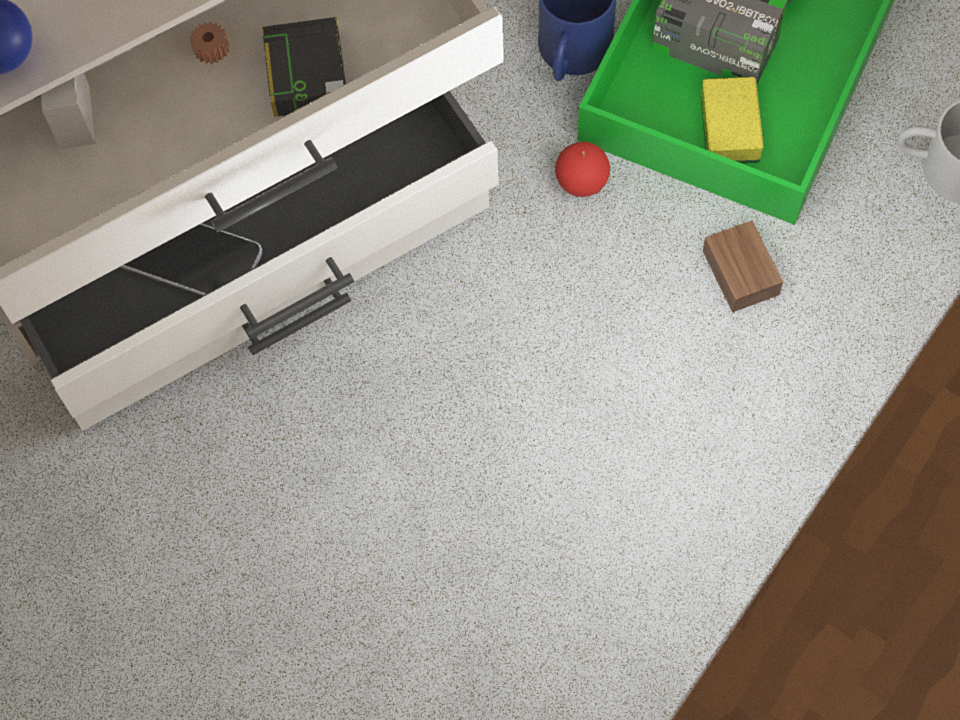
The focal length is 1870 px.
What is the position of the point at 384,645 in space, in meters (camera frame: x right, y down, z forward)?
(-0.096, 0.287, 1.882)

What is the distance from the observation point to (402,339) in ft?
6.601

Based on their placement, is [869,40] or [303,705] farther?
[869,40]

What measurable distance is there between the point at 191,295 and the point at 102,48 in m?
0.360

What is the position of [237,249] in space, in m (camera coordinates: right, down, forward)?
(-0.251, -0.114, 1.938)

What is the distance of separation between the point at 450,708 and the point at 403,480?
0.802 feet

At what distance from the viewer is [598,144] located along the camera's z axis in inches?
82.14

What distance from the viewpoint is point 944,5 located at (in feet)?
7.074

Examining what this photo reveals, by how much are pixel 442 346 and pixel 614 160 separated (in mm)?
294

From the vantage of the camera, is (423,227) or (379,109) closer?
(379,109)

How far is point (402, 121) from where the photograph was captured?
200.1cm

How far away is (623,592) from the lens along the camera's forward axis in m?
1.896

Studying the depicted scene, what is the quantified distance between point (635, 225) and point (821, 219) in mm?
204

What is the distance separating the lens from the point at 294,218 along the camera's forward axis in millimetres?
1959

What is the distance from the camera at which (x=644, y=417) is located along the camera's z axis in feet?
6.461

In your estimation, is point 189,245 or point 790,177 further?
point 790,177

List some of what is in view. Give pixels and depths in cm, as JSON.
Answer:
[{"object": "gear", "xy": [209, 42], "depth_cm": 171.0}, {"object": "block", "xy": [742, 266], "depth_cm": 199.7}]

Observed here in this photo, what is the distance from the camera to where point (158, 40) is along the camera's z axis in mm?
1736
